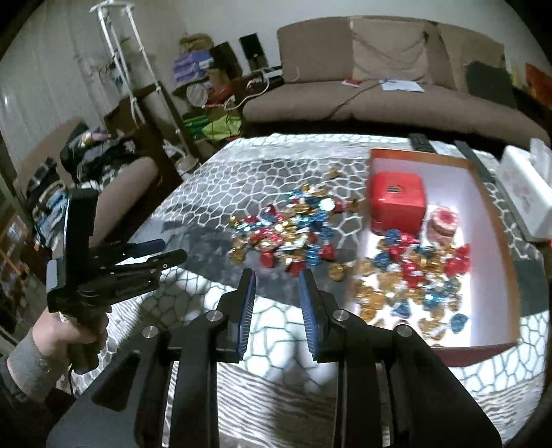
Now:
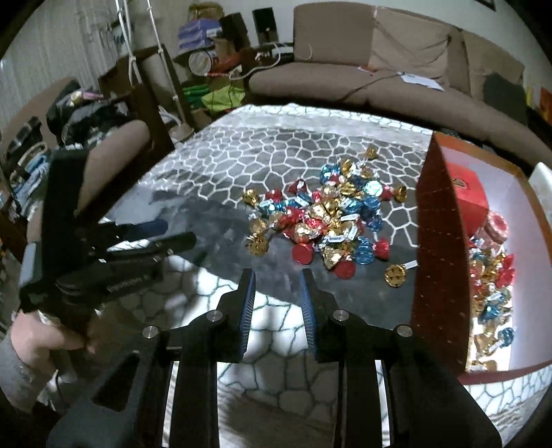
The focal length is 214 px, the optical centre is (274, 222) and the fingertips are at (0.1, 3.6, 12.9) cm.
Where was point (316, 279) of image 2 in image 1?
[276, 278]
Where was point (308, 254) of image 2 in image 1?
[270, 260]
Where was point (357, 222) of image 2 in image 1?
[309, 233]
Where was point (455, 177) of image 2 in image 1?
[388, 185]
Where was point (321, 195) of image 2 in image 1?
[283, 215]
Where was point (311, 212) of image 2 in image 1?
[273, 229]
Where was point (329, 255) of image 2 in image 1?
[284, 260]
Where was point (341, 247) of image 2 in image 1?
[296, 253]
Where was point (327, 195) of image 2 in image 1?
[287, 215]
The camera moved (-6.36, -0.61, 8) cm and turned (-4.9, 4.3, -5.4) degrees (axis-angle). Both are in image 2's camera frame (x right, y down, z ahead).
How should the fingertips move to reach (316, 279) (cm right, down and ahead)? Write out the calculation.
Same point in image 1: (276, 278)
Lens distortion: small
Corrected for the turn = (276, 278) rotated by (4.9, -4.3, 5.4) degrees = (256, 258)
Disparity in x = 256 - 316 = -60 px
Pixels from centre = 256 - 274 = -18 px
Depth = (focal length × move right - pixels from centre × move ahead) / disparity = (214 × (-6.36) - (-18) × 8) / (-60) = (-1361.04 - (-144)) / (-60) = -1217.04 / (-60) = 20.3 cm
Right of the camera ≈ 4.1 cm
Down from the camera ≈ 5.6 cm
Offset = (right, down, depth) - fingertips = (4.1, 5.6, 20.3) - (0.1, 3.6, 12.9) = (4.0, 2.0, 7.4) cm
Is that point where the fingertips would close? no
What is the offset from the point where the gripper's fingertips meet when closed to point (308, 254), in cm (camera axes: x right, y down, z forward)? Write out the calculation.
Same point in image 1: (270, 260)
Lens distortion: small
Corrected for the turn = (270, 260) rotated by (4.9, -4.3, 5.4) degrees = (251, 240)
Disparity in x = 251 - 308 = -57 px
Pixels from centre = 251 - 274 = -23 px
Depth = (focal length × move right - pixels from centre × move ahead) / disparity = (214 × (-6.36) - (-23) × 8) / (-57) = (-1361.04 - (-184)) / (-57) = -1177.04 / (-57) = 20.6 cm
Right of the camera = (x - centre x) × depth / focal length = (308 - 274) × 20.6 / 214 = 3.3 cm
Down from the camera = (y - centre y) × depth / focal length = (254 - 222) × 20.6 / 214 = 3.1 cm
Offset = (right, down, depth) - fingertips = (3.3, 3.1, 20.6) - (0.1, 3.6, 12.9) = (3.2, -0.5, 7.7) cm
Is that point where the fingertips would close? no
